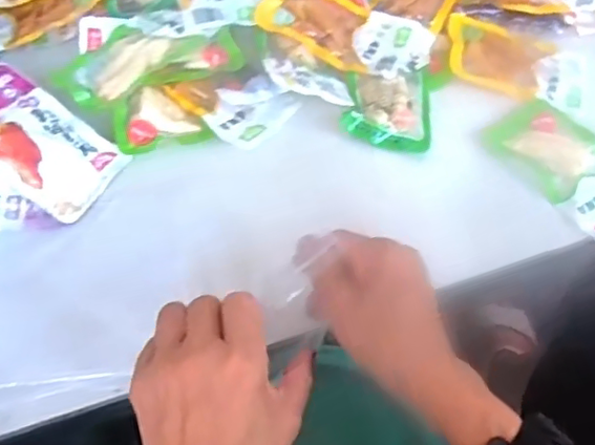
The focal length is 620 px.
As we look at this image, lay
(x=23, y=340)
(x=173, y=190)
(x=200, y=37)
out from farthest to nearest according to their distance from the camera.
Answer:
(x=200, y=37)
(x=173, y=190)
(x=23, y=340)

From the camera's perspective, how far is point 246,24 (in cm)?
54.7

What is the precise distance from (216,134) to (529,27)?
1.058 feet

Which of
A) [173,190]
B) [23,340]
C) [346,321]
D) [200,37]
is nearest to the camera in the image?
[346,321]

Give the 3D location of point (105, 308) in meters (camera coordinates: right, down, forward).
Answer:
(-0.133, 0.059, 0.434)

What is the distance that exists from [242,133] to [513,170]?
0.23 metres

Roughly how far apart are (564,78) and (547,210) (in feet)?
0.50

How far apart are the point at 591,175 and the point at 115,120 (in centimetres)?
39.2

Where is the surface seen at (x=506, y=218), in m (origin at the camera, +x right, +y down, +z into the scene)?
(0.170, -0.003, 0.494)

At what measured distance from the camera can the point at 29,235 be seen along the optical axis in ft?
1.51

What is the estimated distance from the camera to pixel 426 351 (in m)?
0.34

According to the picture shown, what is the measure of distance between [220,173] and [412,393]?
24.4 centimetres

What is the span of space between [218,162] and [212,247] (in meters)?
0.08

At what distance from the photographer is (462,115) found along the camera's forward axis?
0.53 meters

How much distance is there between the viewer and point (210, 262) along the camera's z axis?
1.468ft

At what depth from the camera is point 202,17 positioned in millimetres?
543

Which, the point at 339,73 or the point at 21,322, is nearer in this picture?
the point at 21,322

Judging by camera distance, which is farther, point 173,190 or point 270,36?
point 270,36

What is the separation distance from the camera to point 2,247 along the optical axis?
1.483 ft

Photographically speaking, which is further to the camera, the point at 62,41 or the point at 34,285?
the point at 62,41

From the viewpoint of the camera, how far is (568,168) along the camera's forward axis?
50.1 centimetres

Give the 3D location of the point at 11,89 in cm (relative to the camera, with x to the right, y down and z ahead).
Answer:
(-22.7, -10.5, 50.4)

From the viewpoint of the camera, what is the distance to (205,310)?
13.90 inches
